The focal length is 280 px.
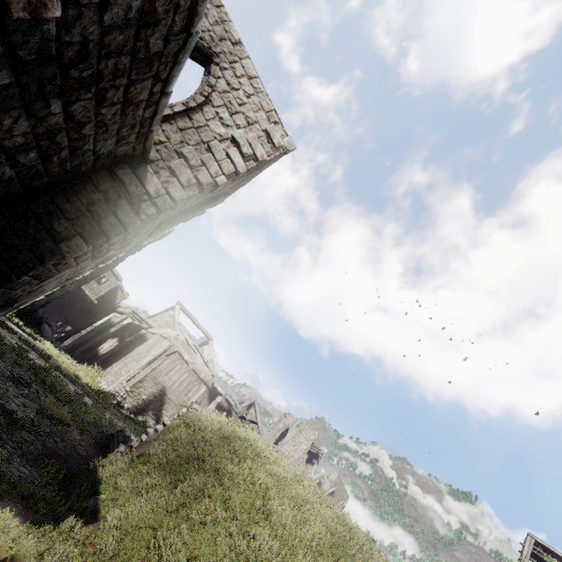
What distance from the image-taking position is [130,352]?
69.1 feet

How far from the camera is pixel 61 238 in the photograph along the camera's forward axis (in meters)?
5.64

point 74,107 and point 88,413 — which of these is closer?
point 74,107

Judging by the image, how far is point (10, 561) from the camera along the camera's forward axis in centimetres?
261

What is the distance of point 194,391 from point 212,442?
1644 centimetres

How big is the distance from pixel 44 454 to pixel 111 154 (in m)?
6.58

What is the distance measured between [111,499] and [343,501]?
45.9 meters

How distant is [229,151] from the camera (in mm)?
7840

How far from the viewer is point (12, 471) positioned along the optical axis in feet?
15.8

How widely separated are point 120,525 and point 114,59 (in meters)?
6.64

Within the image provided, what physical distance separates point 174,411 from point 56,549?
19286mm

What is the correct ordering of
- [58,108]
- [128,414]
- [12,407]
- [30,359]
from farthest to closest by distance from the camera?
[128,414] > [30,359] > [12,407] > [58,108]

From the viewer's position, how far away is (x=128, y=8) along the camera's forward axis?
2.79 metres

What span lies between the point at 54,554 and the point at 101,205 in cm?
570

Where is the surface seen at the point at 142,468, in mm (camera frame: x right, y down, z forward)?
(-3063, 4152, 6223)

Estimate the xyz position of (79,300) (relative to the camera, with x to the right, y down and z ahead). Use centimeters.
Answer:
(-1971, 193, 2748)

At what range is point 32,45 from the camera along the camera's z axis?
2.62 m

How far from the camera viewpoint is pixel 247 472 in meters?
5.60

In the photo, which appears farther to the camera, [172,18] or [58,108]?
[58,108]

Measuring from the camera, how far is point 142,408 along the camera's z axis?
62.2ft

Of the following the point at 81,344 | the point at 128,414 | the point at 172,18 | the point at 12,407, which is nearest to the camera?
the point at 172,18

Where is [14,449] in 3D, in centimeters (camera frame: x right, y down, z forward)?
(-539, 340, 568)

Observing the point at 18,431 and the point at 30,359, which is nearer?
the point at 18,431
